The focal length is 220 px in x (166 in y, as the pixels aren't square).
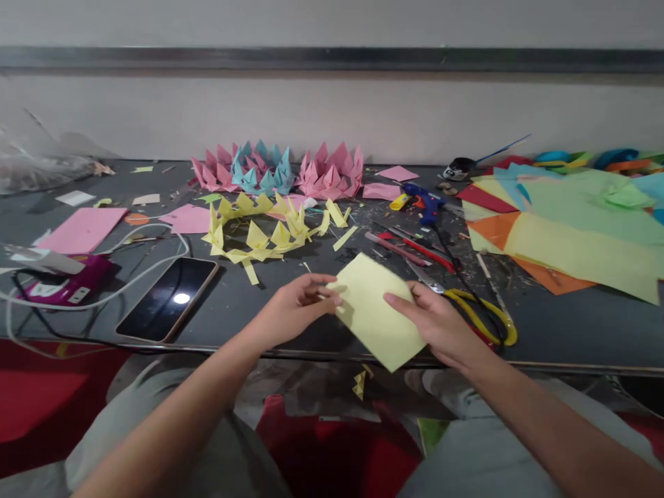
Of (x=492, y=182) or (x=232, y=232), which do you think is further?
(x=492, y=182)

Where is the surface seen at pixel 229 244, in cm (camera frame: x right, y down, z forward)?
(-19.0, -1.0, 38.7)

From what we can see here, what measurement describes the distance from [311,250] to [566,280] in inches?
16.31

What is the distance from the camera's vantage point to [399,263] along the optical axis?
14.79 inches

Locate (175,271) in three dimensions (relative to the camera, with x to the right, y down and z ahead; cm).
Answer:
(-24.8, 4.7, 32.6)

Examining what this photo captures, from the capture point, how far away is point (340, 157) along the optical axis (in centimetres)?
53.3

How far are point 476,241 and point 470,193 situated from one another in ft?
0.64

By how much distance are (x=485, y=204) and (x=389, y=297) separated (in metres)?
0.43

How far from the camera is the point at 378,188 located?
1.704ft

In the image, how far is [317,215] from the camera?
0.45 metres

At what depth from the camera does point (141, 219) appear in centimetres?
40.7

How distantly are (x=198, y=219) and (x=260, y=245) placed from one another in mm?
193

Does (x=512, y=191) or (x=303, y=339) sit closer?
(x=303, y=339)

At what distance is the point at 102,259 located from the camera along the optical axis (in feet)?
1.04

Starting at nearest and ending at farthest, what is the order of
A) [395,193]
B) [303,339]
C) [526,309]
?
[303,339]
[526,309]
[395,193]

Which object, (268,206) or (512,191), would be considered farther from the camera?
(512,191)

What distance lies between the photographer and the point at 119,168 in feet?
1.72

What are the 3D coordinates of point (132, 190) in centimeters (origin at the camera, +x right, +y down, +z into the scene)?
(-46.5, -17.9, 47.0)

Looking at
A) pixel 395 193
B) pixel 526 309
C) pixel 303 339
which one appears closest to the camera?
pixel 303 339

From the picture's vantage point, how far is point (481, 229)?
45.2 centimetres

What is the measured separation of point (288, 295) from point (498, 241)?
1.346 feet

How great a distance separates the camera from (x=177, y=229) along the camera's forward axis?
0.39 m

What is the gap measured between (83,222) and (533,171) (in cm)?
103.6
